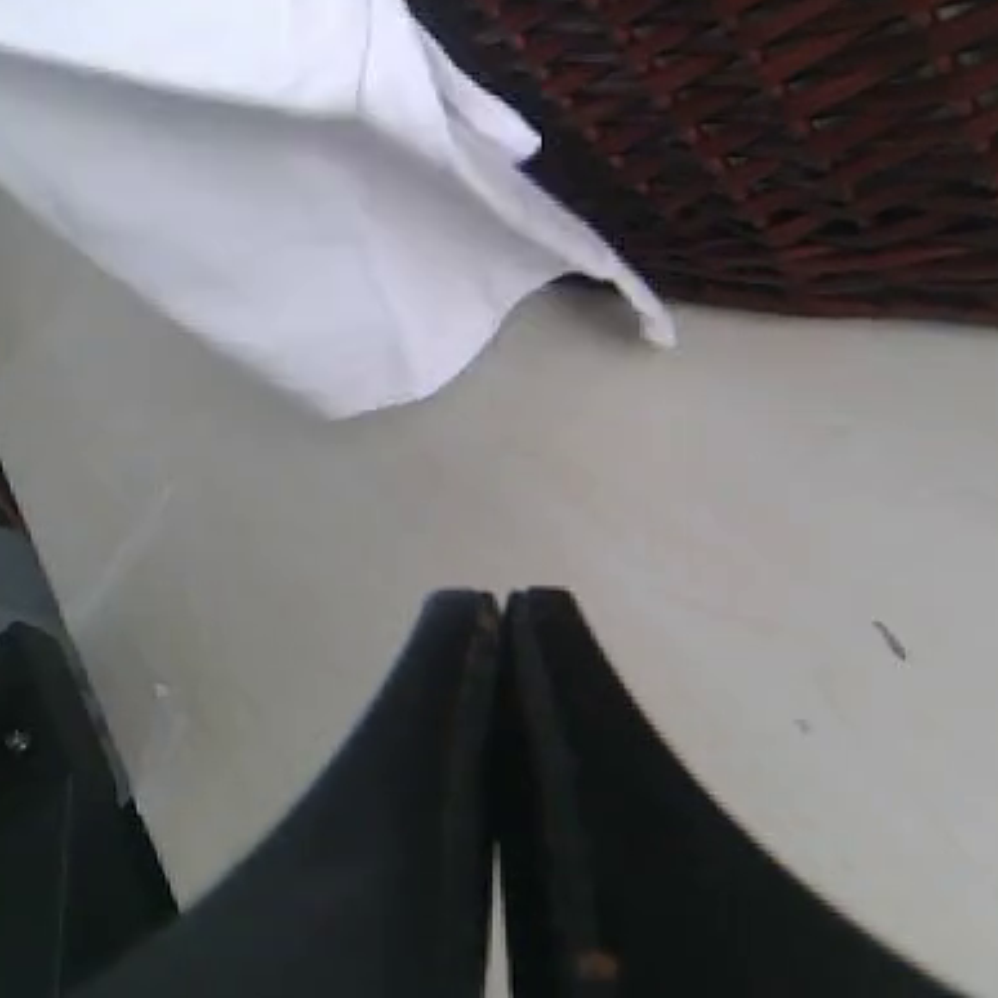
**Question:** fingertips—the wicker basket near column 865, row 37 distance? Don't use digits.
**Answer:** Twenty-three centimetres.

